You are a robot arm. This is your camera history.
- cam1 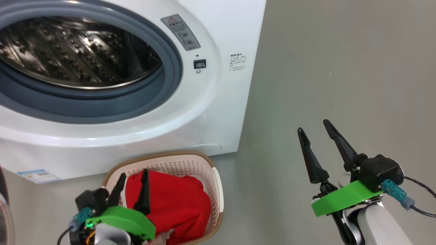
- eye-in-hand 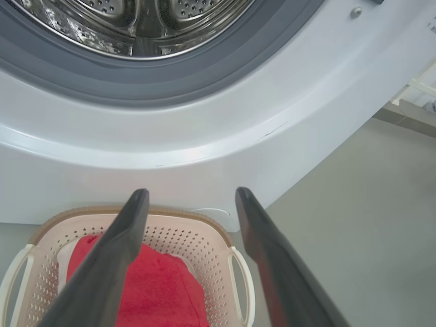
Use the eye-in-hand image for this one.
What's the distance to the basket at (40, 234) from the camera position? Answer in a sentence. Relative to the camera, the basket at (40, 234) sits at a depth of 26.2 cm.
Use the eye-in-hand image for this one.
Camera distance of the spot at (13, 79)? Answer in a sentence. The picture puts the spot at (13, 79) at a depth of 18.6 cm.
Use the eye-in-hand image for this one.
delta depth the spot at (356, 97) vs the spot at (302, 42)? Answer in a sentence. The difference in camera distance, the spot at (356, 97) minus the spot at (302, 42), is 3.7 cm.
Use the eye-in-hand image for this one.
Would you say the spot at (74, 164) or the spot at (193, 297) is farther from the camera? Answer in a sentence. Of the pair the spot at (74, 164) and the spot at (193, 297), the one farther out is the spot at (193, 297).
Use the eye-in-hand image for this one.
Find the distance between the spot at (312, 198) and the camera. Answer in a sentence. The depth of the spot at (312, 198) is 77.2 cm.
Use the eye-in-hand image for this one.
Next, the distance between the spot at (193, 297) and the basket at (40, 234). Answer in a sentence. The spot at (193, 297) and the basket at (40, 234) sit about 23.8 cm from each other.
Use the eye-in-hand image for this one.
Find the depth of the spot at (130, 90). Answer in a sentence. The spot at (130, 90) has a depth from the camera of 22.1 cm.
